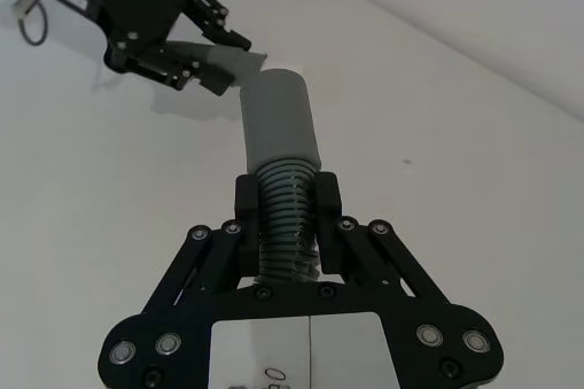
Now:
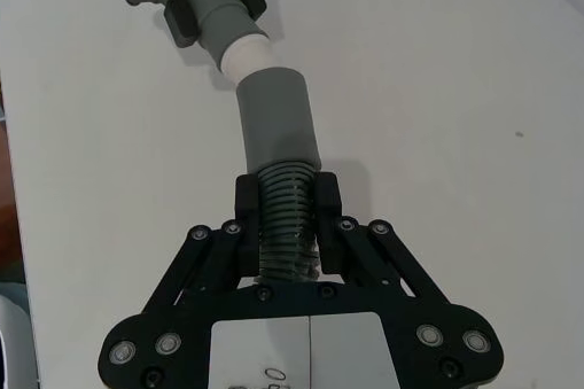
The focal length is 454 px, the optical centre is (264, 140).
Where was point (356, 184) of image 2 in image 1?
hidden
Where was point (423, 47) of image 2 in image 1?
hidden
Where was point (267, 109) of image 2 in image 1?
moved
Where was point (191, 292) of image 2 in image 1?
on the gripper
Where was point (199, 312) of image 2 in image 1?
on the gripper
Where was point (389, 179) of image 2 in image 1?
hidden
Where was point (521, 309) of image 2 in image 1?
hidden
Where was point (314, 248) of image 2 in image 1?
on the gripper
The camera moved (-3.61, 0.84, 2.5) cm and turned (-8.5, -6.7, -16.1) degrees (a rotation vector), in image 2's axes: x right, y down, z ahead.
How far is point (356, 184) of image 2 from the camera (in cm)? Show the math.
Same point in image 1: hidden, so can't triangulate
Estimated depth ≈ 29.7 cm
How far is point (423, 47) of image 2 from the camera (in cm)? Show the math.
Same point in image 1: hidden, so can't triangulate
Estimated depth ≈ 35.5 cm
